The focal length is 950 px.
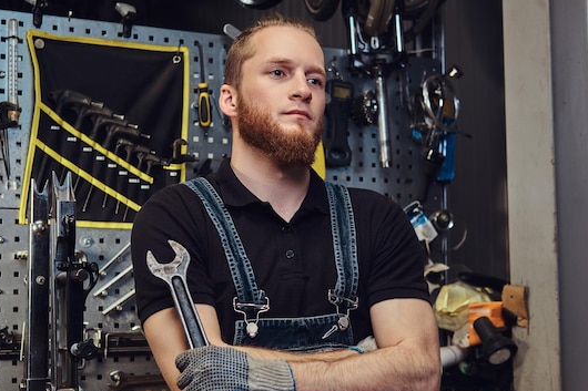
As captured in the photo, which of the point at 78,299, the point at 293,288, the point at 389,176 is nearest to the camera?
the point at 293,288

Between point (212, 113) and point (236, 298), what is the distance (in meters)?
1.70

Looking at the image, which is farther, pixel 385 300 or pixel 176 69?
pixel 176 69

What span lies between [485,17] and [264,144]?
7.18 ft

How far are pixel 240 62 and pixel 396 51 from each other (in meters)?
1.47

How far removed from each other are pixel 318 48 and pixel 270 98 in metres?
0.19

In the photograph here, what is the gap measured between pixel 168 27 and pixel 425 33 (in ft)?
4.00

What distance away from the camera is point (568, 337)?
3.05 m

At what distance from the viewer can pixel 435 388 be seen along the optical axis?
1938 millimetres

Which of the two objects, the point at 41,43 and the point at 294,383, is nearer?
the point at 294,383

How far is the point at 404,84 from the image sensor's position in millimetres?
3898

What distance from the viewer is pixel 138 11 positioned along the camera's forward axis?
4.44m

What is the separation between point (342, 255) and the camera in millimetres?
2098

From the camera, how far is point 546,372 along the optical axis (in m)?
3.07

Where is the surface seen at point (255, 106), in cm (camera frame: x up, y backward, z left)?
(21, -225, 9)

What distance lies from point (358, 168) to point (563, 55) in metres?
0.97

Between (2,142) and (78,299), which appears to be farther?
(2,142)

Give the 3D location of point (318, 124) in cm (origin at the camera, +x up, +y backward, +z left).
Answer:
(17, -225, -6)

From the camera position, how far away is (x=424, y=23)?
149 inches

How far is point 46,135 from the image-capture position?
3310 millimetres

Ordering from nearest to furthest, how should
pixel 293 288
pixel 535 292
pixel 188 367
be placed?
pixel 188 367 < pixel 293 288 < pixel 535 292

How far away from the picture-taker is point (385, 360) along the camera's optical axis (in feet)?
6.17

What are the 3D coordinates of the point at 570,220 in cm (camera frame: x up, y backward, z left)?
(-8, -309, -90)
